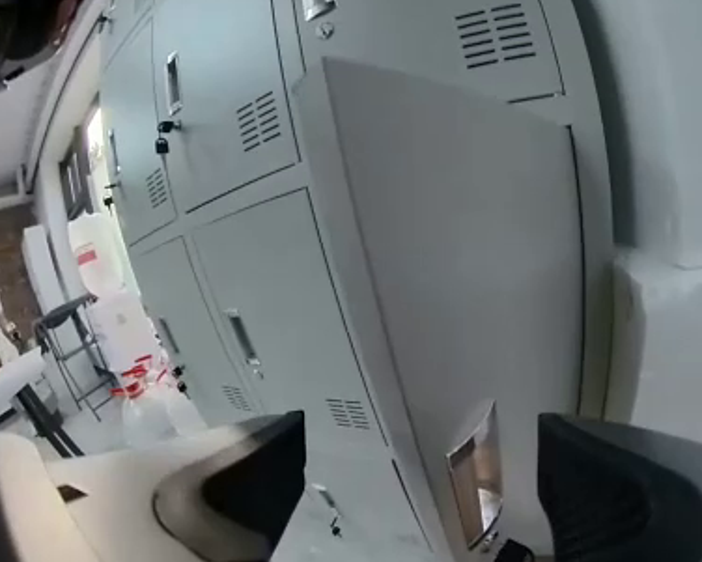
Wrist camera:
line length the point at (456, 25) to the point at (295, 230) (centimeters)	29.5
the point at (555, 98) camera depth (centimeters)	18.7
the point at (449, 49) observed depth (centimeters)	21.7
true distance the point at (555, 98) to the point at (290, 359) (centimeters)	48.8
